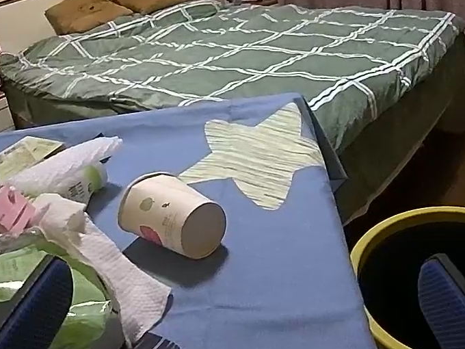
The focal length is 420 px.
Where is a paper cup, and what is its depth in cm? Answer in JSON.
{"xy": [171, 213], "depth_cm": 35.4}
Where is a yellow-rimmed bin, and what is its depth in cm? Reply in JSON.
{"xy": [393, 276], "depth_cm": 45.9}
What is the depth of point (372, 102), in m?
1.166
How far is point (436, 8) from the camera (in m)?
2.727
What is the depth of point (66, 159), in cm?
44.9
